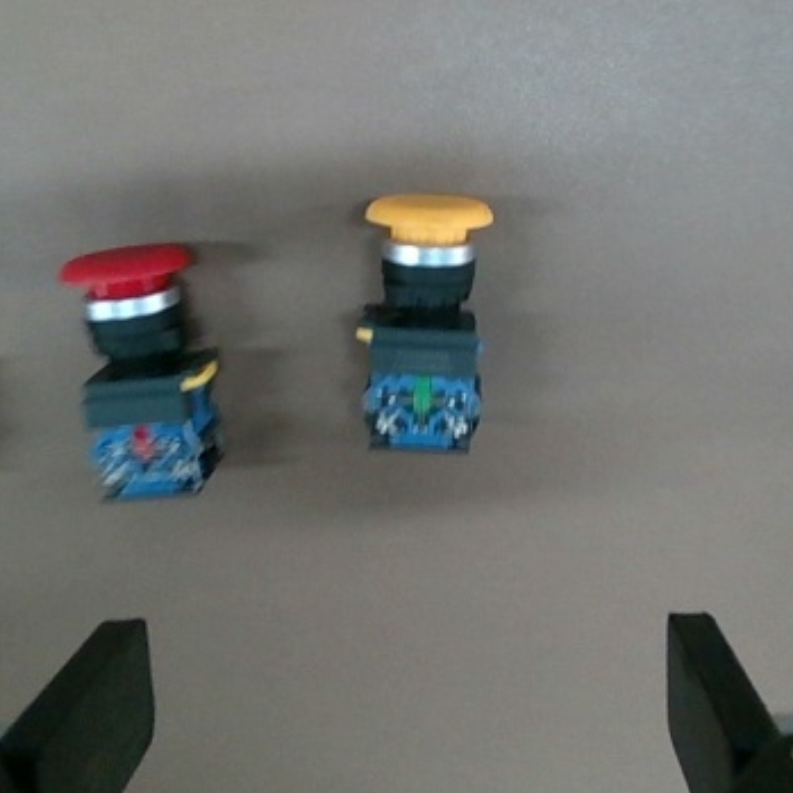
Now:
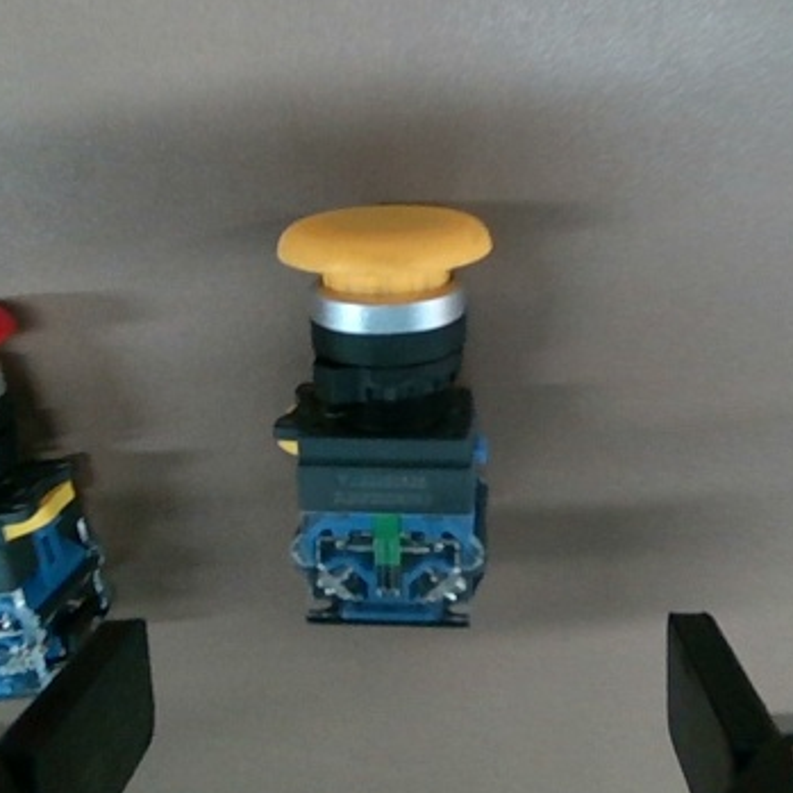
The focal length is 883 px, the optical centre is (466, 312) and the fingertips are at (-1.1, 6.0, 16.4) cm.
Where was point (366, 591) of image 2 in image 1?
[407, 428]
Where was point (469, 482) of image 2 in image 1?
[475, 359]
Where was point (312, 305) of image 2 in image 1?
[383, 248]
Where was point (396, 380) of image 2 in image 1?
[435, 294]
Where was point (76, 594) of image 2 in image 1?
[209, 438]
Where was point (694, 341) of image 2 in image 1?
[619, 290]
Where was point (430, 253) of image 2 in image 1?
[459, 218]
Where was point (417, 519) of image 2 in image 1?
[442, 381]
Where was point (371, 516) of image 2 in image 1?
[414, 378]
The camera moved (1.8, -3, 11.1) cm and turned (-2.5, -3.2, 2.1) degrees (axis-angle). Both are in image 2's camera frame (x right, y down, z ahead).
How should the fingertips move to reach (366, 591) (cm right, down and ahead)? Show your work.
Same point in image 1: (407, 428)
Lens distortion: small
With the camera's turn undone = (407, 428) rotated by (2.5, 3.2, -2.1) degrees = (460, 390)
Shift in y = 390 − 591 = -201 px
Pixels from centre = 390 − 312 = 78 px
Depth = (focal length × move down − pixels from centre × move ahead) ÷ shift = (883 × (-3) − 78 × 11.1) ÷ (-201) = (-2649 − 865.8) ÷ (-201) = -3514.8 ÷ (-201) = 17.5 cm
Right of the camera = (x − centre x) × depth ÷ focal length = (366 − 466) × 17.5 ÷ 883 = -2.0 cm
Down from the camera = (y − centre y) × depth ÷ focal length = (591 − 312) × 17.5 ÷ 883 = 5.5 cm
Offset = (right, down, depth) − fingertips = (-2.0, 5.5, 17.5) − (-1.1, 6.0, 16.4) = (-0.9, -0.5, 1.1) cm
Between the fingers? maybe
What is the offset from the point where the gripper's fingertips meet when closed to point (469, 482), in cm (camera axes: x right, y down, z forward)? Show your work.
Same point in image 1: (475, 359)
Lens distortion: small
With the camera's turn undone = (475, 359) rotated by (2.5, 3.2, -2.1) degrees = (525, 319)
Shift in y = 319 − 482 = -163 px
Pixels from centre = 319 − 312 = 7 px
Depth = (focal length × move down − pixels from centre × move ahead) ÷ shift = (883 × (-3) − 7 × 11.1) ÷ (-163) = (-2649 − 77.7) ÷ (-163) = -2726.7 ÷ (-163) = 16.7 cm
Right of the camera = (x − centre x) × depth ÷ focal length = (469 − 466) × 16.7 ÷ 883 = 0.1 cm
Down from the camera = (y − centre y) × depth ÷ focal length = (482 − 312) × 16.7 ÷ 883 = 3.2 cm
Offset = (right, down, depth) − fingertips = (0.1, 3.2, 16.7) − (-1.1, 6.0, 16.4) = (1.2, -2.8, 0.3) cm
Between the fingers? no
